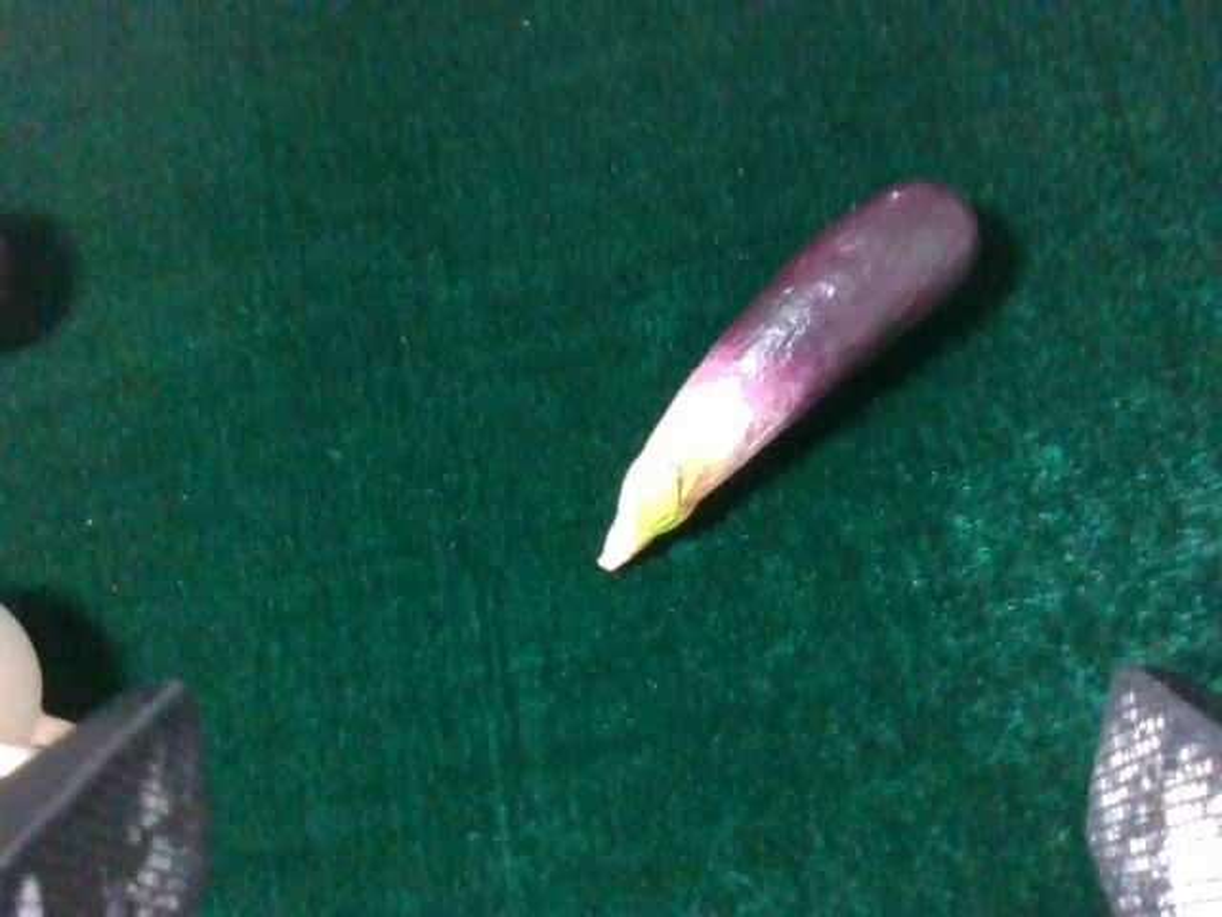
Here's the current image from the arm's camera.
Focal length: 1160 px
[request] For the eggplant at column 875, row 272 to be deleted by the crop, which half of the frame should be trimmed off, right or left?
[reply] Right.
[request] If one arm comes in from the left edge of the photo and another from the right, which arm is nearer to the eggplant, left or right?
[reply] Right.
[request] To move the green cloth at column 396, row 262 toward the middle of the image, do I slide it right or left?
[reply] Right.
[request] Imagine arms parked at each side of the frame. Which arm, right or left, would need to stretch less to reach the green cloth at column 396, row 262?
[reply] Left.
